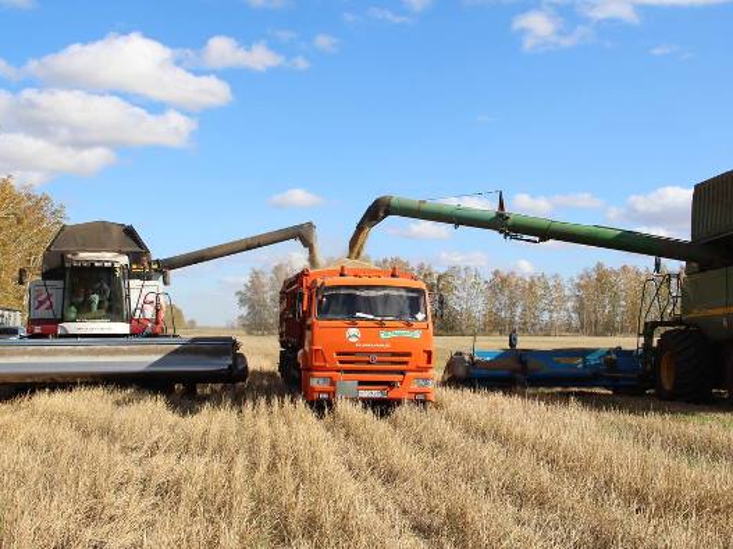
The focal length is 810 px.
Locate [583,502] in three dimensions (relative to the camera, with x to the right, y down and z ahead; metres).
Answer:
(1.53, 1.61, 5.68)

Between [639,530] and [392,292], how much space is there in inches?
300

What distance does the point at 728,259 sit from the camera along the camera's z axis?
13.7 meters

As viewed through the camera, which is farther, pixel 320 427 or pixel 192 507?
pixel 320 427

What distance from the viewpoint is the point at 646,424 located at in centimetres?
997

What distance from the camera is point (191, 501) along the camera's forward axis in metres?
5.65

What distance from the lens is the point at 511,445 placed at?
26.9ft

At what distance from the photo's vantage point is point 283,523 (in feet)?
17.2

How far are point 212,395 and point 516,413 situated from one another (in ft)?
18.4

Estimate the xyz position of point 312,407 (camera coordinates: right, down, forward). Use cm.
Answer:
(-80, 197, 1204)

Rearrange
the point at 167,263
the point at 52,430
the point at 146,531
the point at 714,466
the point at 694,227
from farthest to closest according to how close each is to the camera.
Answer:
the point at 167,263 → the point at 694,227 → the point at 52,430 → the point at 714,466 → the point at 146,531

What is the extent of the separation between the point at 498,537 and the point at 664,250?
35.9 ft

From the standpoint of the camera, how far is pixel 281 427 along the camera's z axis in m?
8.88

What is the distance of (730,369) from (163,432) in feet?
29.1

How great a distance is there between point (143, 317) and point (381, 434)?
8790mm

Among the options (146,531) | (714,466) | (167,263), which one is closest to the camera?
(146,531)

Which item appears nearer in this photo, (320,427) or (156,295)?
(320,427)

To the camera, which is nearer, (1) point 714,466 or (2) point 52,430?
(1) point 714,466

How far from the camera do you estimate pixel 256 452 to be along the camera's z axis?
7634 millimetres

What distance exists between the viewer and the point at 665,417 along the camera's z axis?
10.8 m

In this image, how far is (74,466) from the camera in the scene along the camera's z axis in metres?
6.64

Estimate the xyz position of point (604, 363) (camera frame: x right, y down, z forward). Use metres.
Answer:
(4.58, 1.71, 15.47)

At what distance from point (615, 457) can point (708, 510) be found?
5.45 feet
